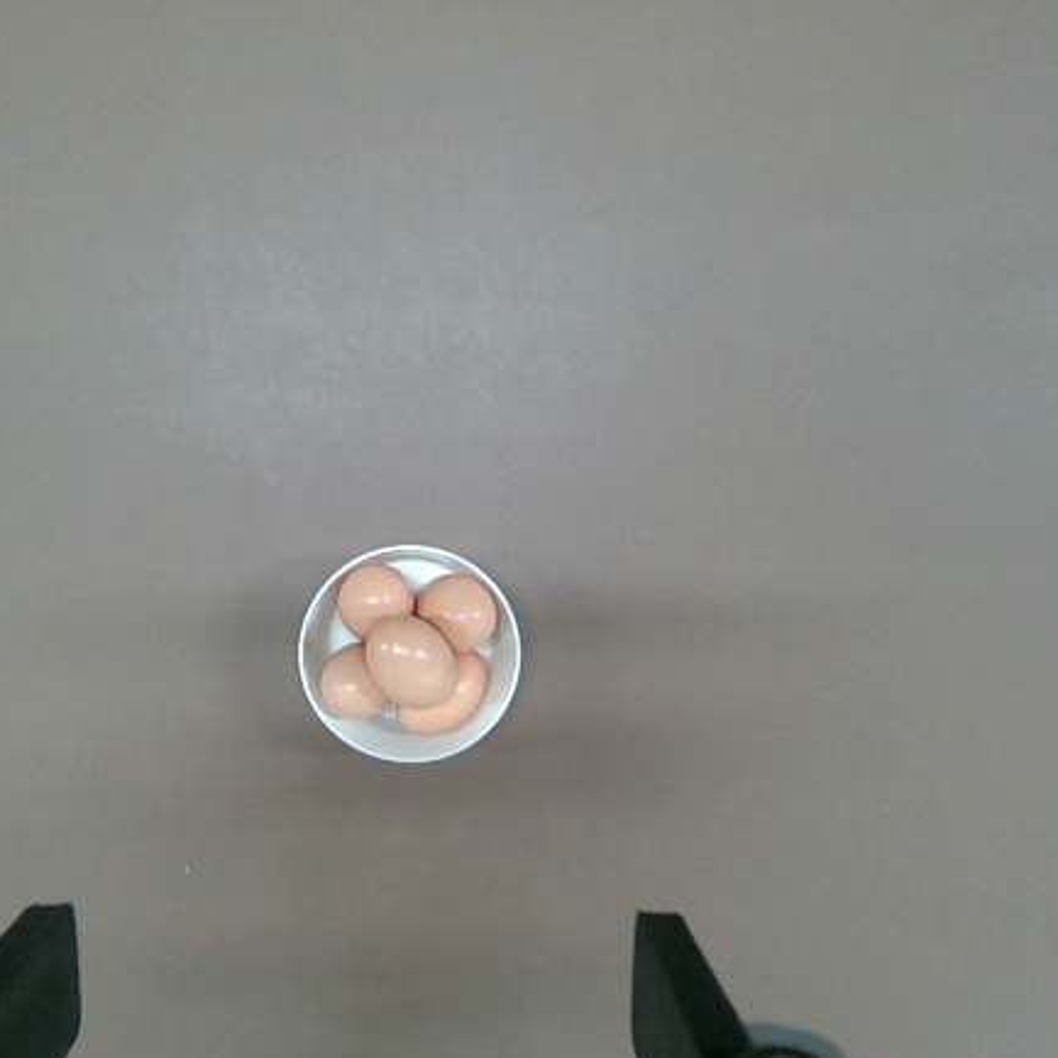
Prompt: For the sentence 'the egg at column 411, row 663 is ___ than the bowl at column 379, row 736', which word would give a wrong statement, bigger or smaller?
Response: bigger

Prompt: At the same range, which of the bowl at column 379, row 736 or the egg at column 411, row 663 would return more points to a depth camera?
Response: the bowl

